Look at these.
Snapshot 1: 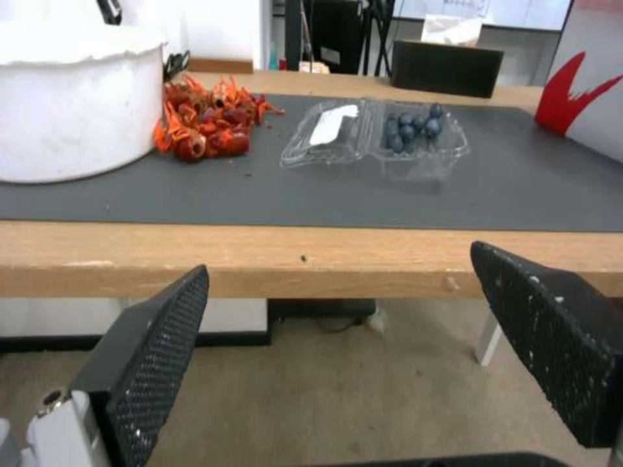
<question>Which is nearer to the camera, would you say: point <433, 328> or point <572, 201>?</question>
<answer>point <572, 201></answer>
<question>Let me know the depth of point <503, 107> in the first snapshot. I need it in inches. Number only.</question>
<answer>26.2</answer>
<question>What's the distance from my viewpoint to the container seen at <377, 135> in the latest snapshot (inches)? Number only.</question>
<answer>15.0</answer>
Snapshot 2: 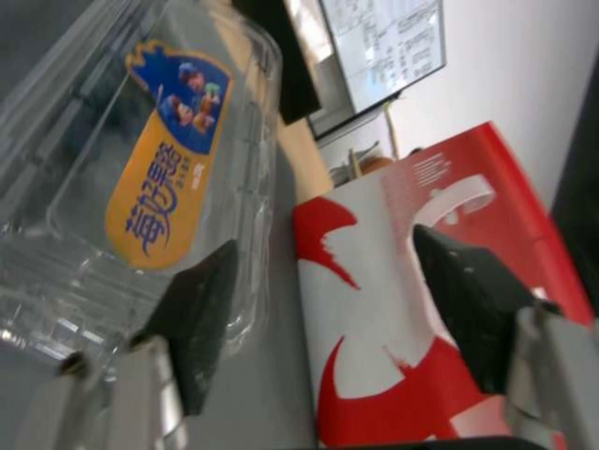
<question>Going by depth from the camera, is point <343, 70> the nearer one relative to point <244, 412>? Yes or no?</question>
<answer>no</answer>
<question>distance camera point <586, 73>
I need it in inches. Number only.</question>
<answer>110.2</answer>
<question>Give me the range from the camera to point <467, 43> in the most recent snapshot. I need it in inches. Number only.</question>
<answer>105.5</answer>
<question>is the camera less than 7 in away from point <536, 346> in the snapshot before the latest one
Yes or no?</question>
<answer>yes</answer>
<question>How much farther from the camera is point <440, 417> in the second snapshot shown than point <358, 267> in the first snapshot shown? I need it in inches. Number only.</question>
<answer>2.3</answer>
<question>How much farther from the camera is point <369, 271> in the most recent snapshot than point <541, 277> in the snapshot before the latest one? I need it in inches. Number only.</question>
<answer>11.3</answer>
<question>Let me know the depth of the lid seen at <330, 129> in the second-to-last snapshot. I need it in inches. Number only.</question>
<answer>15.3</answer>
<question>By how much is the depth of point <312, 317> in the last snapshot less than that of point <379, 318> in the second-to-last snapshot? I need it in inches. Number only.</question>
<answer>34.5</answer>
